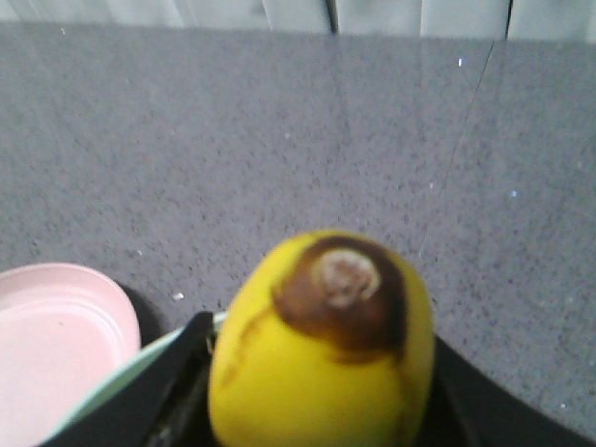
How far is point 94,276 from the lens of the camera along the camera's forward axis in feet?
1.115

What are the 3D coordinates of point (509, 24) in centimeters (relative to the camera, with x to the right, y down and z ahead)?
(21.9, -20.6, 49.6)

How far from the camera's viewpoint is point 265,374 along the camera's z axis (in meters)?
0.069

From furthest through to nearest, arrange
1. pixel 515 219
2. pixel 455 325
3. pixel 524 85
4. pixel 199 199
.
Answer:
1. pixel 524 85
2. pixel 199 199
3. pixel 515 219
4. pixel 455 325

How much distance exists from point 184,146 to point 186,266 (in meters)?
0.162

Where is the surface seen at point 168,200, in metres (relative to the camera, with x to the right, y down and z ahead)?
(-0.116, -0.021, 0.427)

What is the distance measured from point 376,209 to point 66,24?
0.648 m

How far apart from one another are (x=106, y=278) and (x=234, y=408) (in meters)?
0.291

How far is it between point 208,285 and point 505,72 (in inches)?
13.98

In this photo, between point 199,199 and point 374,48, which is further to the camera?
point 374,48

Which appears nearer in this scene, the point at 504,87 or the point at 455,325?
the point at 455,325

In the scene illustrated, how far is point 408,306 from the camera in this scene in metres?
0.075

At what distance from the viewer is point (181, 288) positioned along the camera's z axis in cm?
35.3

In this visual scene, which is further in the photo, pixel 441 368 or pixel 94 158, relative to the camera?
pixel 94 158

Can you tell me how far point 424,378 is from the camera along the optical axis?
0.075 m

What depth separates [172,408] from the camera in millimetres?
71

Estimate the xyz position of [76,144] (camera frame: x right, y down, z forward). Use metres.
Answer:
(-0.239, -0.086, 0.514)

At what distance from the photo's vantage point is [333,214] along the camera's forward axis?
38.1 centimetres

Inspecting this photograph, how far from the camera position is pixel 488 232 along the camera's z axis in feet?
1.133

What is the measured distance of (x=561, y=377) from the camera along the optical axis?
0.270 meters

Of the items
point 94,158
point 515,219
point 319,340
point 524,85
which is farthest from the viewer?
point 94,158
